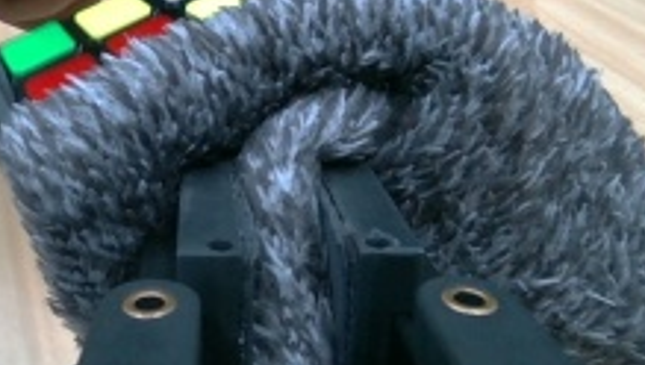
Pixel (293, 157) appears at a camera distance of 88mm.
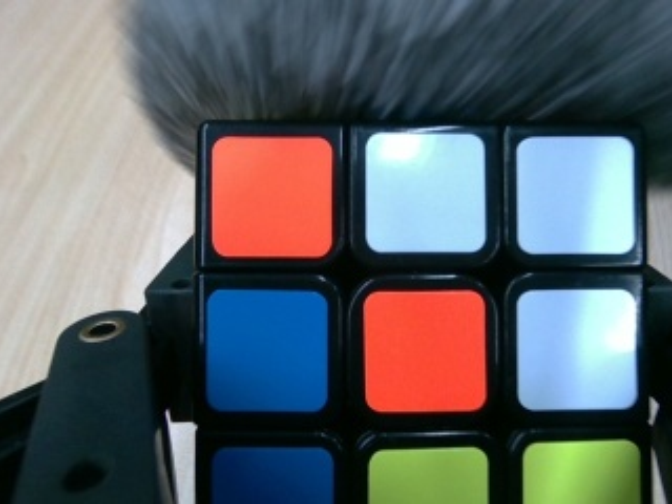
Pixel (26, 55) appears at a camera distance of 302mm.
